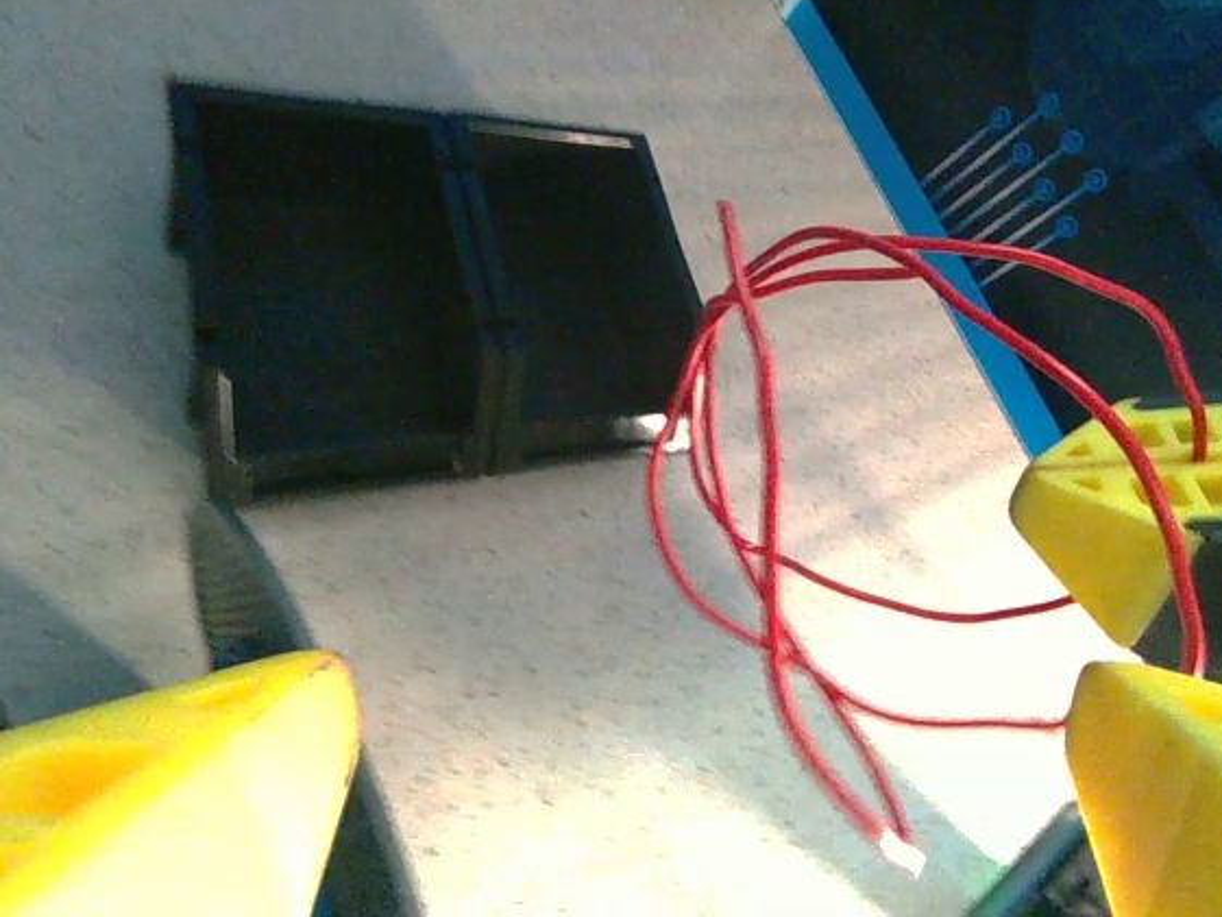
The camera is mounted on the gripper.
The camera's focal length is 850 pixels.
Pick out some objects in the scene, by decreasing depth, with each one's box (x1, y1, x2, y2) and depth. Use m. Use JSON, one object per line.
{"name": "black plastic tray", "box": [453, 115, 701, 470], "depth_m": 0.518}
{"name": "black plastic tray", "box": [170, 85, 501, 499], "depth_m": 0.437}

